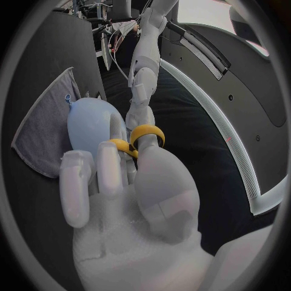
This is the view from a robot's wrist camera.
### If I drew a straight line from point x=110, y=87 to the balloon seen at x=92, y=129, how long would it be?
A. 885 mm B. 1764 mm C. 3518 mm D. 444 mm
B

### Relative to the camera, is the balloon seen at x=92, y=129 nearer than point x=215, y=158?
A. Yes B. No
A

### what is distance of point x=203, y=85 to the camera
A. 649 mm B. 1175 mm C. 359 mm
B

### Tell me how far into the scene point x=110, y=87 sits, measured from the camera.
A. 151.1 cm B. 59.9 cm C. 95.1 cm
A

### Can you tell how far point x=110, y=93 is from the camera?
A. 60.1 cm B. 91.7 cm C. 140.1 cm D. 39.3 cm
C

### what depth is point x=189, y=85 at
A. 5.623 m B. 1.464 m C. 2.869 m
B

